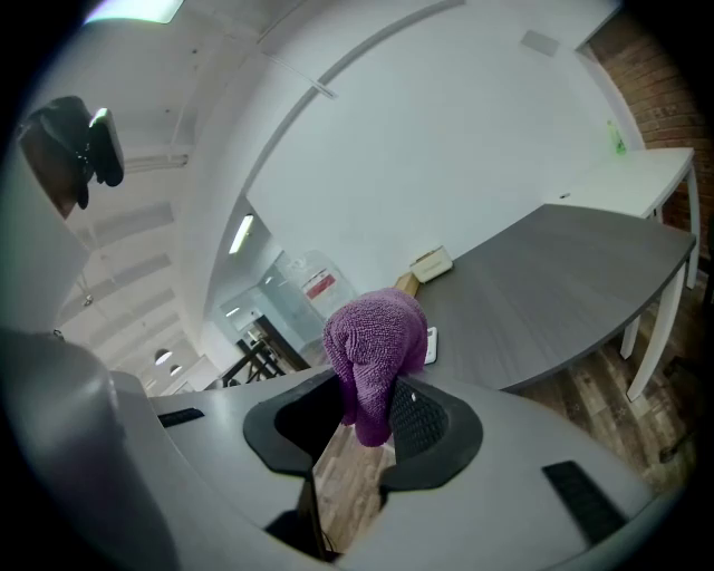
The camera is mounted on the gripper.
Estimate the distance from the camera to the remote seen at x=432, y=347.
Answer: 456 millimetres.
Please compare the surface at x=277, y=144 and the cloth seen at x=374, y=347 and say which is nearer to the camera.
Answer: The cloth seen at x=374, y=347.
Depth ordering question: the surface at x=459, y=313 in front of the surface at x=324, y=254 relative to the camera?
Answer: Yes.
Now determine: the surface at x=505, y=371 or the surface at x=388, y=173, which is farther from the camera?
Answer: The surface at x=388, y=173.
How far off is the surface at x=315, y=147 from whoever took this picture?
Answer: 873 millimetres.
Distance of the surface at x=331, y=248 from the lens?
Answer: 1128 millimetres.
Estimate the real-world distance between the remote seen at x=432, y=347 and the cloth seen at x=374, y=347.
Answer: 453 millimetres.
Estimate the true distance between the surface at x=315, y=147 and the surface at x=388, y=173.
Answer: 515 millimetres.
